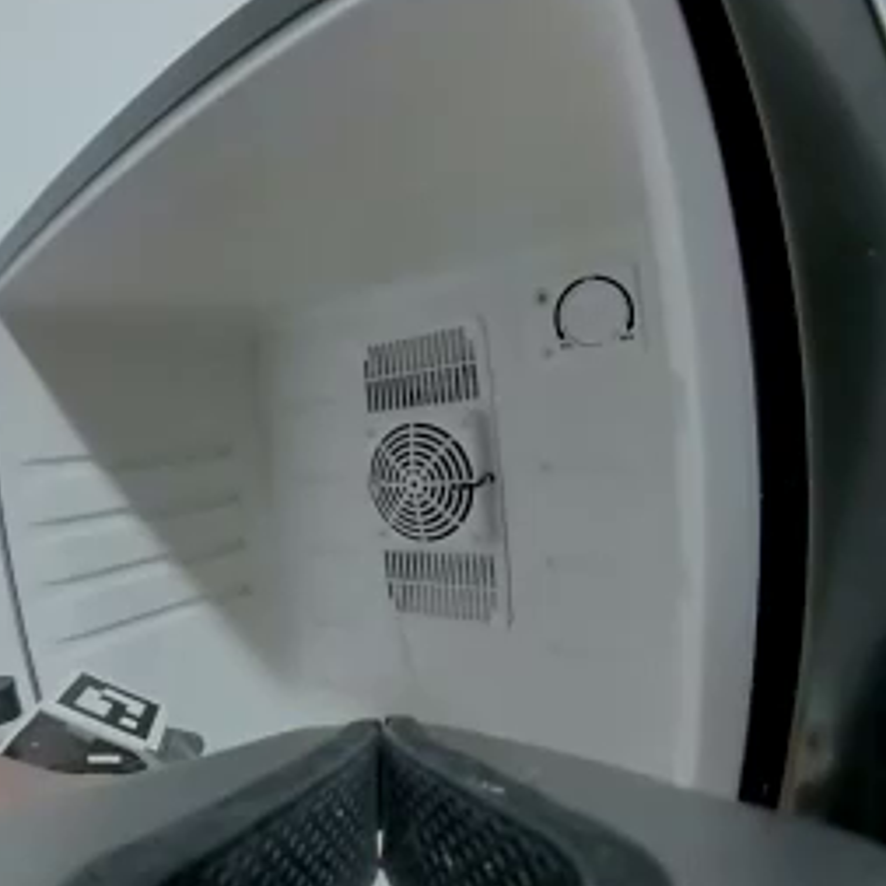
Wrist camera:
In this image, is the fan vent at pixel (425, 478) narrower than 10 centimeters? Yes.
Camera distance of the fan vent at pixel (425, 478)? It's about 34.1 centimeters away.
